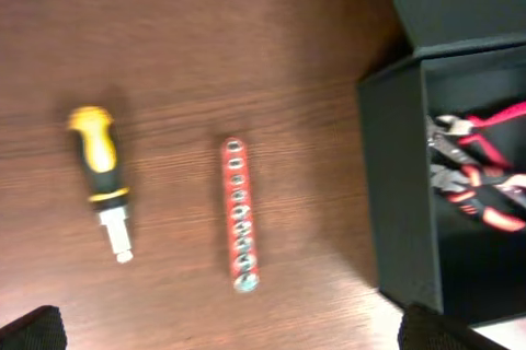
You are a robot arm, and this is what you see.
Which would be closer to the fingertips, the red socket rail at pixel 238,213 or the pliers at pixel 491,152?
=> Should be the red socket rail.
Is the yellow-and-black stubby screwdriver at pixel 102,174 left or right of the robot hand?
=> Looks like left.
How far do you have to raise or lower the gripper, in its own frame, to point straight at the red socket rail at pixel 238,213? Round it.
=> Move the gripper 0.06 m down.
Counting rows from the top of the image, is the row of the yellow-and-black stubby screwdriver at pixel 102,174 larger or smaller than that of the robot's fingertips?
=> The row number is smaller for the yellow-and-black stubby screwdriver at pixel 102,174.
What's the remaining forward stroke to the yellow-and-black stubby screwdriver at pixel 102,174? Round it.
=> Approximately 0.16 m.
